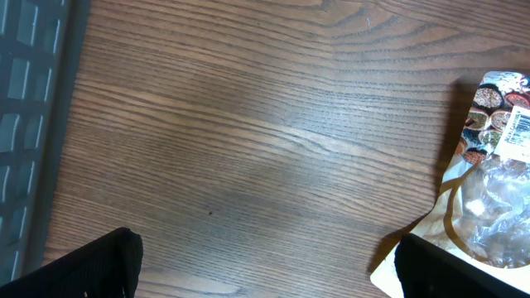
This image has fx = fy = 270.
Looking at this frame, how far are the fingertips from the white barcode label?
0.221 meters.
